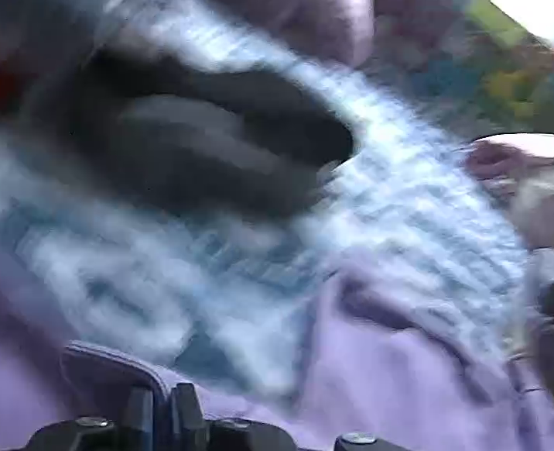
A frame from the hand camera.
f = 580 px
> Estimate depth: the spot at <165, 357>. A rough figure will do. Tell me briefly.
In camera coordinates, the spot at <165, 357> has a depth of 10 inches.
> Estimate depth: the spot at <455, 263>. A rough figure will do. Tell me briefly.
In camera coordinates, the spot at <455, 263> has a depth of 25 inches.
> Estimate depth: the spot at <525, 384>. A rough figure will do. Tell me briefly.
In camera coordinates, the spot at <525, 384> has a depth of 17 inches.
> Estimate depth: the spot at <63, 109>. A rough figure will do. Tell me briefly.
In camera coordinates, the spot at <63, 109> has a depth of 15 inches.
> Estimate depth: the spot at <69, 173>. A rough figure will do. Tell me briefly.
In camera coordinates, the spot at <69, 173> has a depth of 13 inches.
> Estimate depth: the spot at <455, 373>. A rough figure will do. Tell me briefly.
In camera coordinates, the spot at <455, 373> has a depth of 16 inches.
